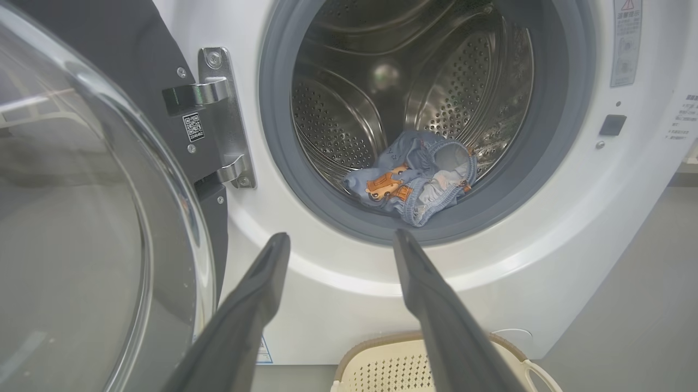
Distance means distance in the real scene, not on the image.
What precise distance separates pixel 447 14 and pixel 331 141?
13.69 inches

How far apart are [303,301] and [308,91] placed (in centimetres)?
45.1

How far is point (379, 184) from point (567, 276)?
299 mm

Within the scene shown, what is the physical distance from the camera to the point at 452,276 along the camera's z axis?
1.282ft

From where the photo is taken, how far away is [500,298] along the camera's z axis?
15.45 inches

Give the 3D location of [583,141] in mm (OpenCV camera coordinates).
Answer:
(256, -75, 284)

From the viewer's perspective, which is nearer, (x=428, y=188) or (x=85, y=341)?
(x=85, y=341)

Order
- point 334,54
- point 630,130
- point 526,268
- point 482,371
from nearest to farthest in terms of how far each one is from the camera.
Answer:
point 482,371, point 630,130, point 526,268, point 334,54

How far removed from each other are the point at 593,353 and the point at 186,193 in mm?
770

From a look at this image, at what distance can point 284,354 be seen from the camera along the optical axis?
47.9 cm

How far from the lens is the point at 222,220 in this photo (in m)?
0.269

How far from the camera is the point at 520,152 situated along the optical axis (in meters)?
0.326

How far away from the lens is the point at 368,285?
391 mm

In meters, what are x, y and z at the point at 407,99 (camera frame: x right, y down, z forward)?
(0.127, -0.245, 0.593)

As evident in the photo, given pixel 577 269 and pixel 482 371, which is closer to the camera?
pixel 482 371

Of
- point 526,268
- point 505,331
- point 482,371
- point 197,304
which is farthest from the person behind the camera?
point 505,331

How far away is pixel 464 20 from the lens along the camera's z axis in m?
0.509

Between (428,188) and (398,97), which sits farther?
(398,97)

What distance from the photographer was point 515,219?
0.341m

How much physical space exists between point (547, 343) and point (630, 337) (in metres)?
0.267

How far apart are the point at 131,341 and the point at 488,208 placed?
0.374 m

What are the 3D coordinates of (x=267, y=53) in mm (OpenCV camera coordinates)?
(-75, -141, 238)

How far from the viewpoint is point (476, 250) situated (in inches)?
14.44
